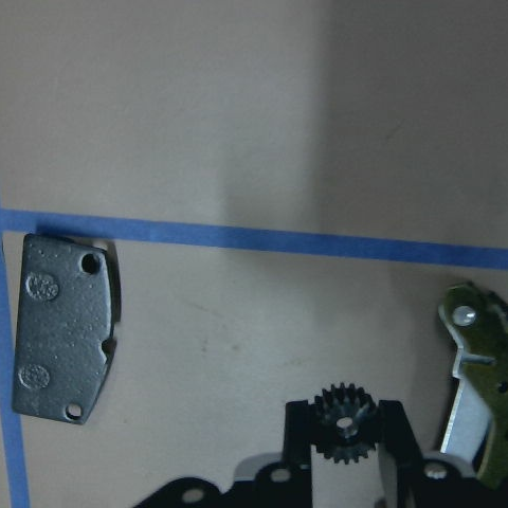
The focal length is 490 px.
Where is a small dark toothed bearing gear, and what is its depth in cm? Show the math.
Location: (346, 410)
Endpoints: (345, 386), (345, 463)
Size in pixels = 463 - 386 = 77 px
True size ≈ 2.3 cm
Distance from the camera = focal length · true size / size in pixels = 490 · 2.3 / 77 = 14.6 cm
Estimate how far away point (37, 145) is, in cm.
19.8
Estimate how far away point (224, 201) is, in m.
0.206
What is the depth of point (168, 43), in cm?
18.8
